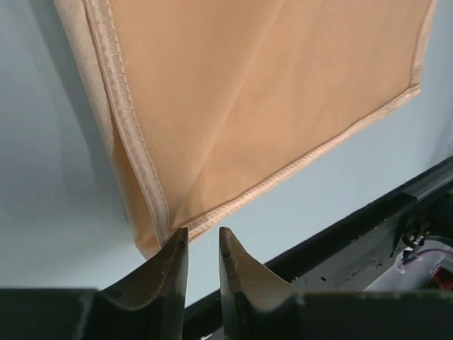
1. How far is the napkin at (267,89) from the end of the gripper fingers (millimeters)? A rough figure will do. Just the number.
77
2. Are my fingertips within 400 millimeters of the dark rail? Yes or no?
yes
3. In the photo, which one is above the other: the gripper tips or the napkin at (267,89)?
the napkin at (267,89)
